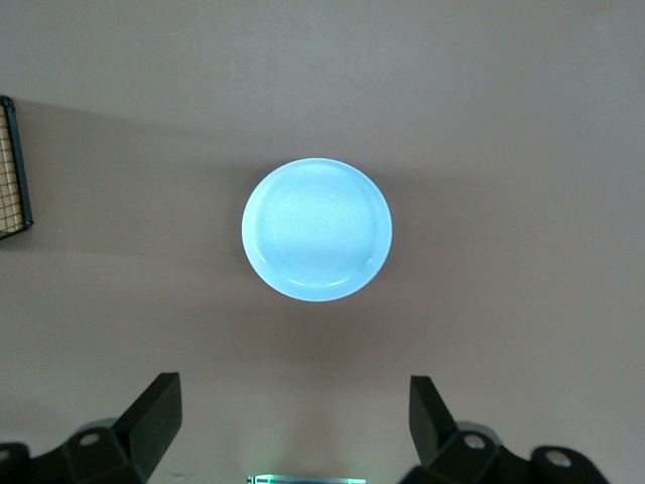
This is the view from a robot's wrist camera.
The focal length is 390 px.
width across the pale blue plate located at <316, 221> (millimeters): 187
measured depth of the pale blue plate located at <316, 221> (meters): 0.497
